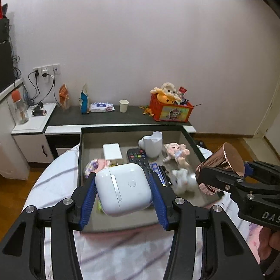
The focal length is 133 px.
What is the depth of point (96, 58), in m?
0.85
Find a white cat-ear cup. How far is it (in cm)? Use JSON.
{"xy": [152, 144], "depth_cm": 30.2}
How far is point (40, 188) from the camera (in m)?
0.24
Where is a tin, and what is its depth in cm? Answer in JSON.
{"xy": [222, 166], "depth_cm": 10.7}
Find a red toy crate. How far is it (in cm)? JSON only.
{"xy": [170, 107], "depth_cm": 96.1}
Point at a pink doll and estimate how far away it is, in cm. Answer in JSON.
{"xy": [177, 152], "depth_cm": 29.9}
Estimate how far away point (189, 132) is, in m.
0.98
